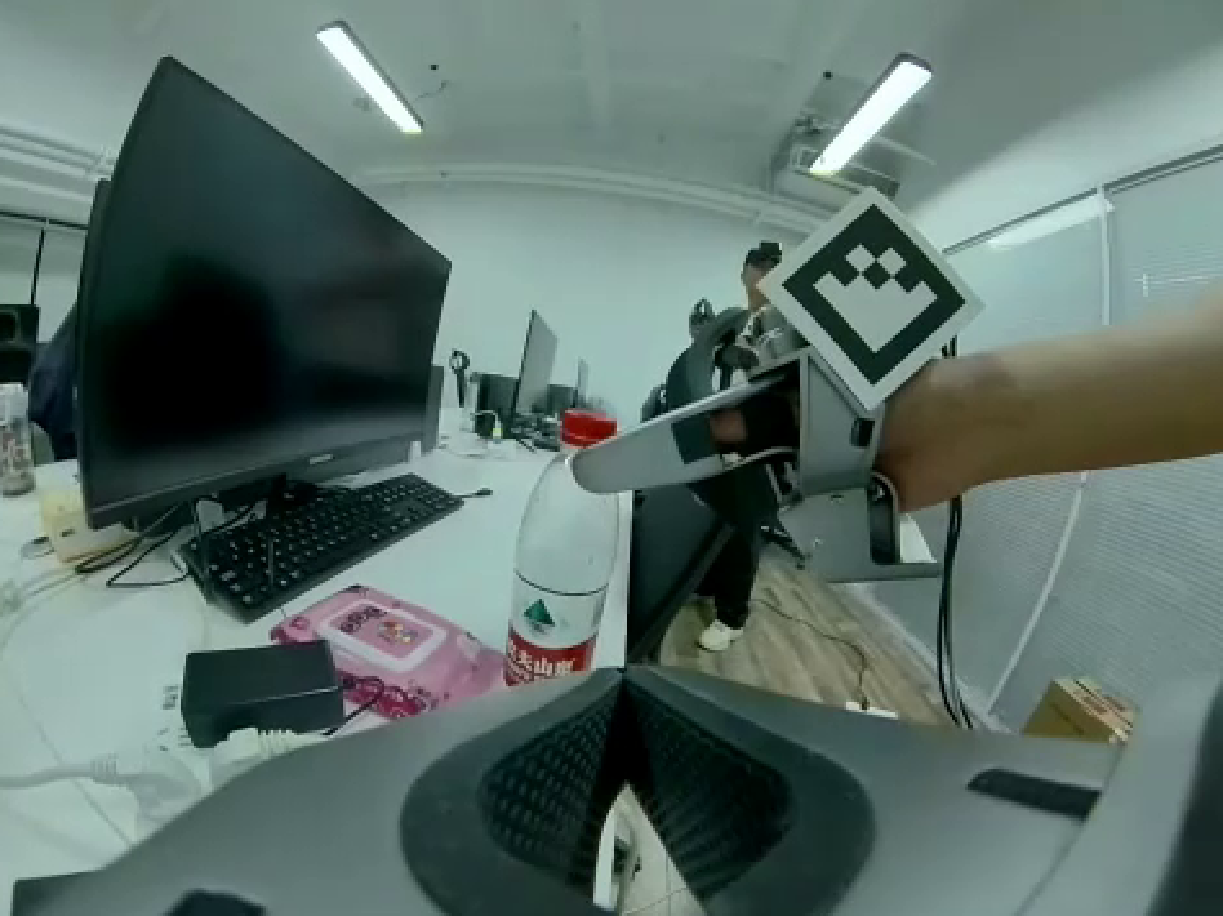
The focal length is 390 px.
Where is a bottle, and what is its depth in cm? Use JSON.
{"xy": [568, 530], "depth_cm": 21.5}
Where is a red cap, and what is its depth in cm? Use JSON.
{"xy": [581, 429], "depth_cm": 21.7}
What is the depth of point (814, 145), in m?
2.123
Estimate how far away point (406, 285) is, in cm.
53.7
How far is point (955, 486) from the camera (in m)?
0.132
